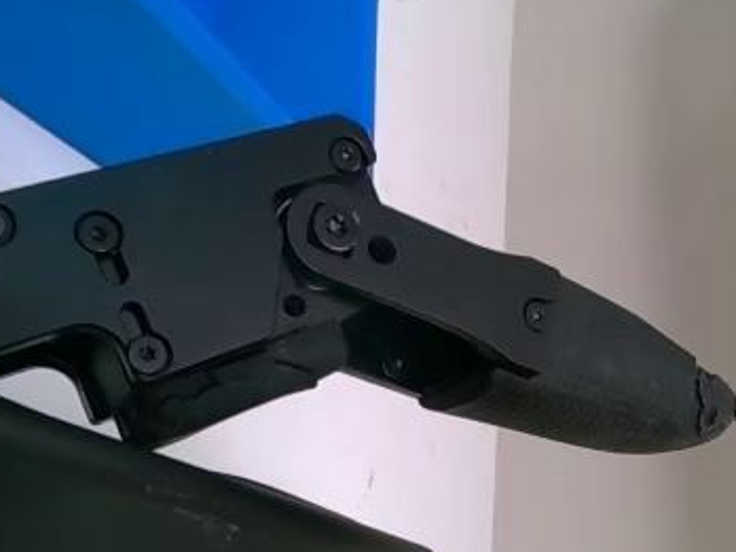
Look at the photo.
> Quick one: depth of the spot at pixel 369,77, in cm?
32.4 cm.
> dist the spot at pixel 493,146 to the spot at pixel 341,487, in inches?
15.3 in.
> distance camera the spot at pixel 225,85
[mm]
224 mm.
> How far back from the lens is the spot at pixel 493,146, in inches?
27.4 in.
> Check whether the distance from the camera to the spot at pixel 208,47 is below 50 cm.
Yes.
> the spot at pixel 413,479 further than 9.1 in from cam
Yes.
